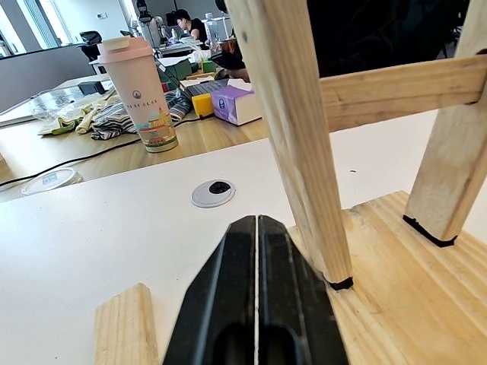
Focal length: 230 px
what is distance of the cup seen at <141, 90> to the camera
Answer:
I'd say 39.7 centimetres.
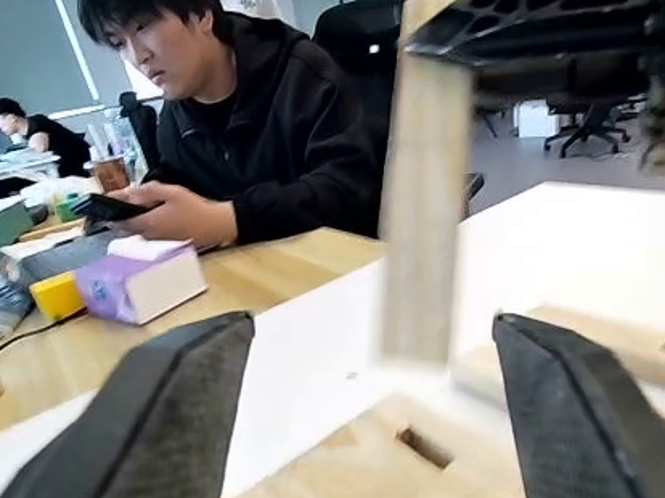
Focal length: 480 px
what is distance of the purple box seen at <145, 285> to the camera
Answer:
I'd say 55.0 centimetres.
